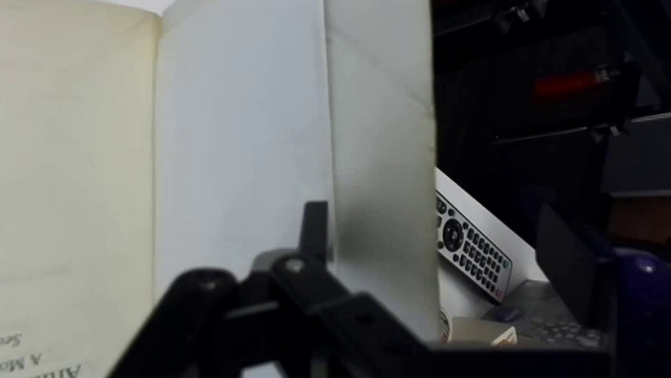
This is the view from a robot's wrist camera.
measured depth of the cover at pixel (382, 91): 16.4 cm
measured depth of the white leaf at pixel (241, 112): 22.0 cm
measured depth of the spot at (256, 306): 11.6 cm
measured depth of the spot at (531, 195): 207.4 cm
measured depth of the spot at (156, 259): 27.7 cm
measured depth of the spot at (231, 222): 22.4 cm
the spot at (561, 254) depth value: 14.7 cm
